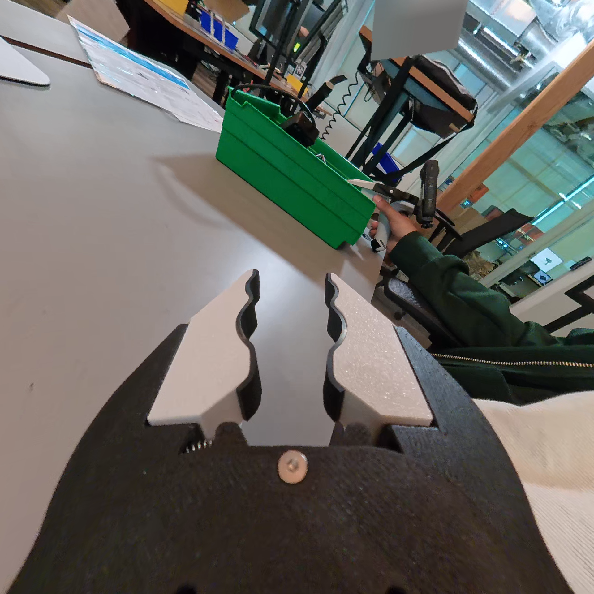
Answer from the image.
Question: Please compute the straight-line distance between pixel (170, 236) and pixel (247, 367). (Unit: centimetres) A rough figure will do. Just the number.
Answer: 22

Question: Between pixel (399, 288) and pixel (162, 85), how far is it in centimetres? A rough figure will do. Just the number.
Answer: 64

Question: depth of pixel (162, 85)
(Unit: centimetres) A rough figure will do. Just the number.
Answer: 53

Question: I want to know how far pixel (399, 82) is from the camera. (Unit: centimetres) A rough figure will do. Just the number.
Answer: 132

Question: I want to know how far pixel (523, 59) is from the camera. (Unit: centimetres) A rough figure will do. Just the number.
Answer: 367

